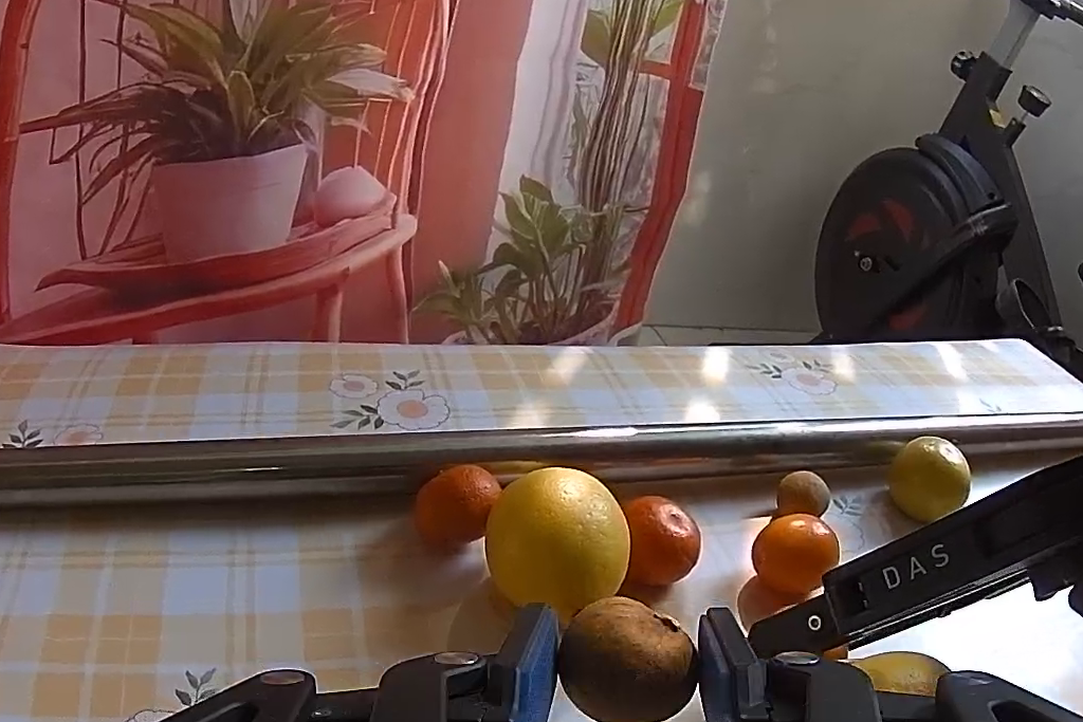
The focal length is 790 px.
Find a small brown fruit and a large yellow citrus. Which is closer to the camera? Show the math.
Small brown fruit: at (805, 491), depth: about 38.0 cm
Large yellow citrus: at (558, 543), depth: about 27.9 cm
Comparison: 27.9 < 38.0
Closer to the camera: large yellow citrus
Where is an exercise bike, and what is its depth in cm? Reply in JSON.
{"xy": [929, 247], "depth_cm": 124.8}
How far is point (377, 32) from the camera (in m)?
0.57
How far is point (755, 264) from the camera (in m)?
1.65
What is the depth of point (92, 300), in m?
0.49
